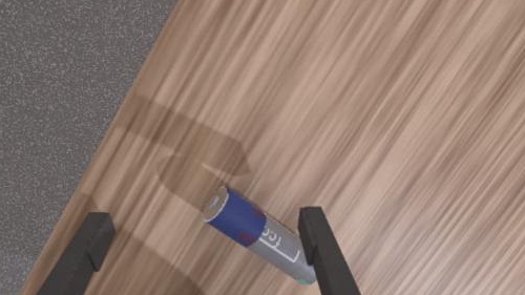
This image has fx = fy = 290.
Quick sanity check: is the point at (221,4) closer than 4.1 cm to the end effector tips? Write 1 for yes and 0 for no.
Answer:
0
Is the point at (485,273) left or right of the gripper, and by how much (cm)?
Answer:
Right: 14.2 cm.
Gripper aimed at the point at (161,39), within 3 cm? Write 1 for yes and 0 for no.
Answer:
0
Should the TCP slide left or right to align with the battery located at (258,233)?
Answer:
Right.
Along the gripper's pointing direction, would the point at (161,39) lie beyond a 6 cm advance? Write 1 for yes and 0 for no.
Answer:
0
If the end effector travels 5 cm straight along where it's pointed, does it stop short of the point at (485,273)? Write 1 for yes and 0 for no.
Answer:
0
